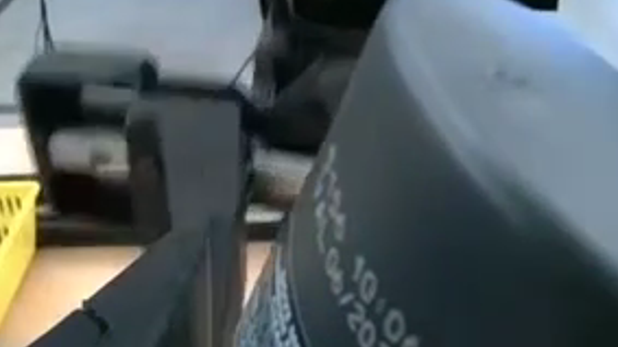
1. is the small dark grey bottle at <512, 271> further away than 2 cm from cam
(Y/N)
Y.
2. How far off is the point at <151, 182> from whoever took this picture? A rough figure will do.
17 cm.
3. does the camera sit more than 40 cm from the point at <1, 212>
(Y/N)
Y.
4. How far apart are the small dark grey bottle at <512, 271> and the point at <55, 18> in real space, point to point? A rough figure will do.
342 cm.
